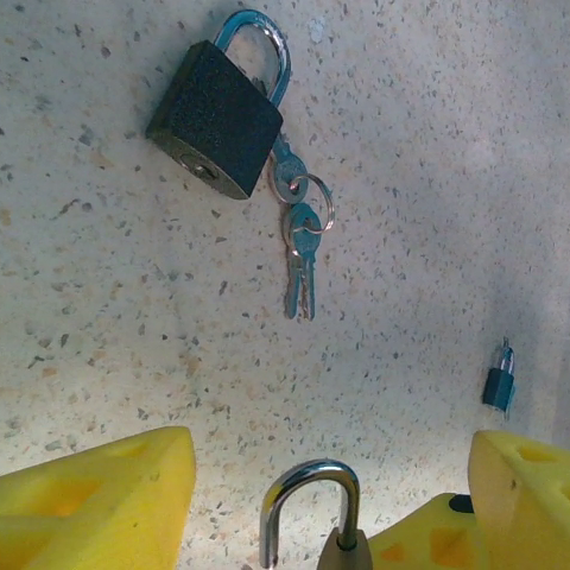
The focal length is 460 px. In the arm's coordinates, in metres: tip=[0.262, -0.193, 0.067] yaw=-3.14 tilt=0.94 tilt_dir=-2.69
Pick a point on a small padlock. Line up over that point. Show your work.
Small padlock: at (498, 386)
Where the gripper would land: (173, 390)
Gap right in the picture ~ 0.223 m
Gap up in the picture ~ -0.055 m
Picture right, in the arm's axes = (cos(yaw), sin(yaw)) = (cos(-3.14), sin(-3.14)) = (-1.000, -0.002)
Picture up, in the arm's axes = (-sin(yaw), cos(yaw)) = (0.002, -1.000)
Move = gap right * picture right + gap up * picture up = 0.223 * (-1.000, -0.002) + (-0.055) * (0.002, -1.000) = (-0.223, 0.055) m
Target = tip + move = (0.262, -0.193) + (-0.223, 0.055) = (0.039, -0.138) m
Length of the move = sqrt((-0.223)**2 + 0.055**2) = 0.230 m
Lined up already (within 0.02 m)? 0.230 >= 0.02, so no
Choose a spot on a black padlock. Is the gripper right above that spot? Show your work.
Black padlock: at (211, 116)
Where the gripper would land: (173, 390)
Gap right in the picture ~ 0.006 m
Gap up in the picture ~ 0.073 m
Picture right, in the arm's axes = (cos(yaw), sin(yaw)) = (cos(-3.14), sin(-3.14)) = (-1.000, -0.002)
Picture up, in the arm's axes = (-sin(yaw), cos(yaw)) = (0.002, -1.000)
Move = gap right * picture right + gap up * picture up = 0.006 * (-1.000, -0.002) + 0.073 * (0.002, -1.000) = (-0.006, -0.073) m
Target = tip + move = (0.262, -0.193) + (-0.006, -0.073) = (0.256, -0.266) m
Length of the move = sqrt((-0.006)**2 + (-0.073)**2) = 0.073 m
Lined up (within 0.02 m)? 0.073 >= 0.02, so no
